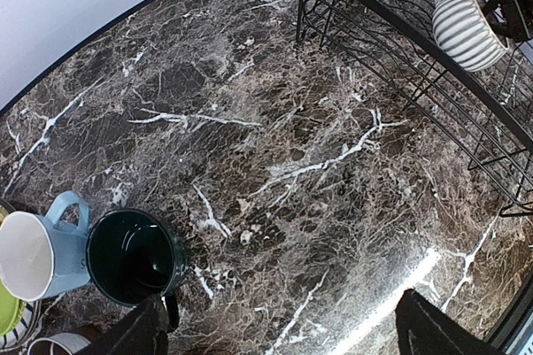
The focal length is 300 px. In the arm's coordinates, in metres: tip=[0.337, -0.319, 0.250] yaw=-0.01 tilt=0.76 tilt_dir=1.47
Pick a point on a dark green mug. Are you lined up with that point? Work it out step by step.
Dark green mug: at (136, 259)
Going straight down, the gripper lands at: (264, 271)
Gap right in the image: about -0.144 m
Gap up in the image: about 0.007 m
Image right, in the arm's axes = (cos(yaw), sin(yaw)) = (cos(-0.01), sin(-0.01)) = (1.000, -0.010)
Image up, in the arm's axes = (-sin(yaw), cos(yaw)) = (0.010, 1.000)
Move = gap right * image right + gap up * image up = -0.144 * (1.000, -0.010) + 0.007 * (0.010, 1.000) = (-0.144, 0.008) m
Goal = tip + move = (0.337, -0.319) + (-0.144, 0.008) = (0.193, -0.311) m
Length of the move = sqrt((-0.144)^2 + 0.008^2) = 0.144 m
Lined up (within 0.02 m)? 0.144 >= 0.02, so no
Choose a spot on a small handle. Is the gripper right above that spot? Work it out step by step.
Small handle: at (67, 198)
Going straight down, the gripper lands at: (264, 271)
Gap right in the image: about -0.183 m
Gap up in the image: about 0.057 m
Image right, in the arm's axes = (cos(yaw), sin(yaw)) = (cos(-0.01), sin(-0.01)) = (1.000, -0.010)
Image up, in the arm's axes = (-sin(yaw), cos(yaw)) = (0.010, 1.000)
Move = gap right * image right + gap up * image up = -0.183 * (1.000, -0.010) + 0.057 * (0.010, 1.000) = (-0.182, 0.059) m
Goal = tip + move = (0.337, -0.319) + (-0.182, 0.059) = (0.155, -0.260) m
Length of the move = sqrt((-0.182)^2 + 0.059^2) = 0.191 m
Lined up (within 0.02 m)? 0.191 >= 0.02, so no
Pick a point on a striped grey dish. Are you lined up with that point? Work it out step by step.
Striped grey dish: at (463, 34)
Going straight down, the gripper lands at: (264, 271)
Gap right in the image: about 0.215 m
Gap up in the image: about 0.230 m
Image right, in the arm's axes = (cos(yaw), sin(yaw)) = (cos(-0.01), sin(-0.01)) = (1.000, -0.010)
Image up, in the arm's axes = (-sin(yaw), cos(yaw)) = (0.010, 1.000)
Move = gap right * image right + gap up * image up = 0.215 * (1.000, -0.010) + 0.230 * (0.010, 1.000) = (0.217, 0.228) m
Goal = tip + move = (0.337, -0.319) + (0.217, 0.228) = (0.554, -0.091) m
Length of the move = sqrt(0.217^2 + 0.228^2) = 0.315 m
Lined up (within 0.02 m)? 0.315 >= 0.02, so no
